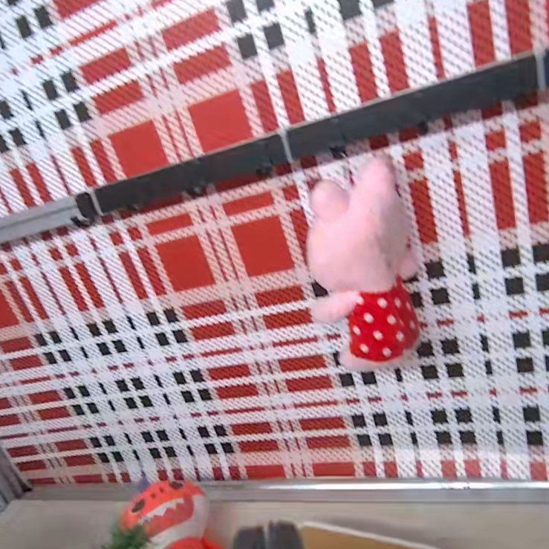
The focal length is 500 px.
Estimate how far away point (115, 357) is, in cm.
78.9
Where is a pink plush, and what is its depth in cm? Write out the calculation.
Location: (357, 242)
Opposite edges: (355, 183), (372, 368)
Size in pixels = sqrt((372 - 355)^2 + (368 - 183)^2) = 186 px
Actual size ≈ 17.9 cm
Depth = focal length * actual size / size in pixels = 500 * 17.9 / 186 = 48.1 cm
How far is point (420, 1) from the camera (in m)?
0.46
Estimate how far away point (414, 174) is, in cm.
53.5
